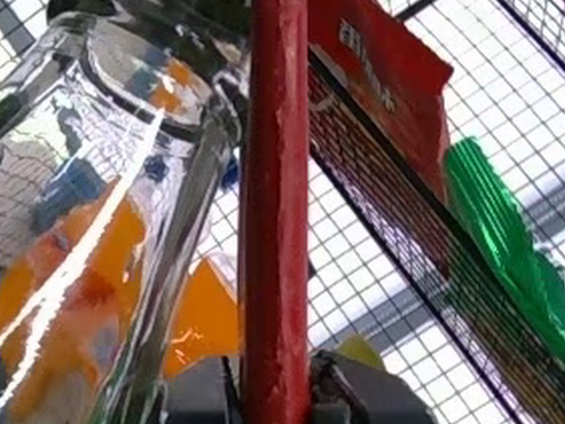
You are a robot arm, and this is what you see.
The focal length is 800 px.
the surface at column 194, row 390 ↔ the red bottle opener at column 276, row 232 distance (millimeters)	18
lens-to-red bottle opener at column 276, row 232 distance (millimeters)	77
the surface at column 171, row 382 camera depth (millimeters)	80
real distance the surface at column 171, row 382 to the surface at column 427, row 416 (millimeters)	25
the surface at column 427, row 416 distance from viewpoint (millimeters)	75
